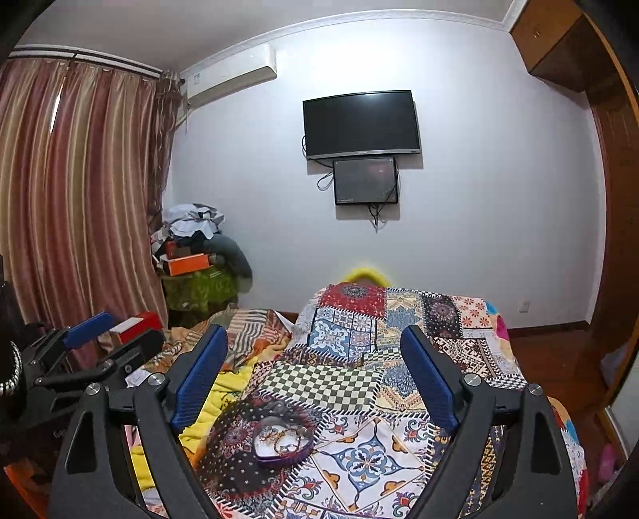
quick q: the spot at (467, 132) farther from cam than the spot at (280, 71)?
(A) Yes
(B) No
B
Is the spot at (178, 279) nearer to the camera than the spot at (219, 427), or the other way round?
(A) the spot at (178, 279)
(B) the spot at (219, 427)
B
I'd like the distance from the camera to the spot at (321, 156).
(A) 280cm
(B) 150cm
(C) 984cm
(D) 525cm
B
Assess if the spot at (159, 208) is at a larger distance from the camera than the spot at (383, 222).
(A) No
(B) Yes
B
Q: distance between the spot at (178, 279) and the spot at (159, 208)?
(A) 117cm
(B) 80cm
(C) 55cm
B
